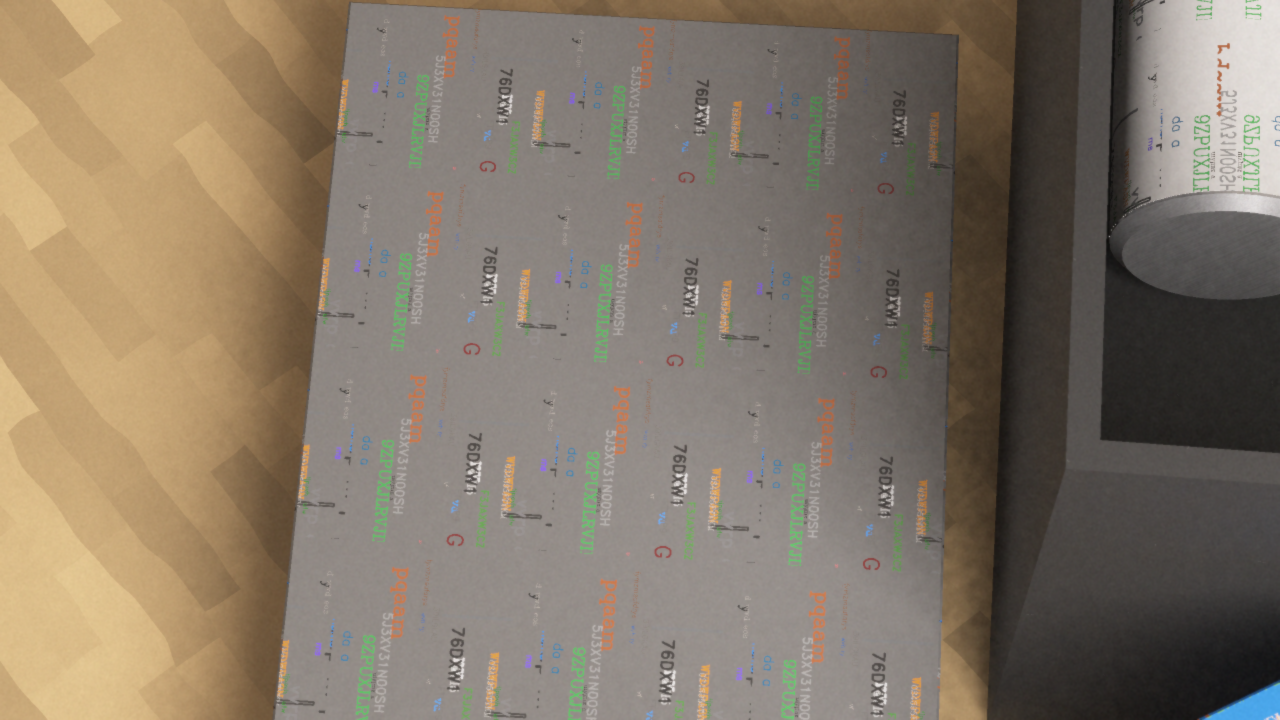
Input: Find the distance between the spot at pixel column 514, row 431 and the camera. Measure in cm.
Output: 106.6 centimeters.
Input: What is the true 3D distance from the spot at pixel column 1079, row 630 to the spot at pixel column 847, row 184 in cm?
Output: 17.6 centimeters.
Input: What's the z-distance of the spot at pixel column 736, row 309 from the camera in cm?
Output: 108.1 centimeters.
